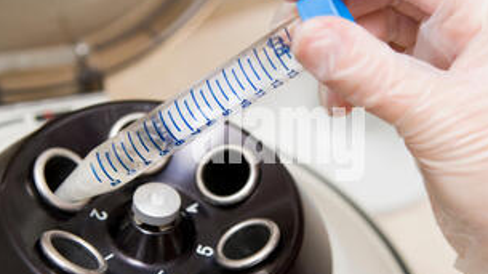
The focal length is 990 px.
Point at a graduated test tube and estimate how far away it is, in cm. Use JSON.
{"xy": [197, 104], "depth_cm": 35.9}
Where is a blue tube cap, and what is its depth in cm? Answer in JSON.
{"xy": [322, 5], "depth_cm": 33.1}
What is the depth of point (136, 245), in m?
0.37
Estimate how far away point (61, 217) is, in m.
0.37
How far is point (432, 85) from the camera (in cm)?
35.0
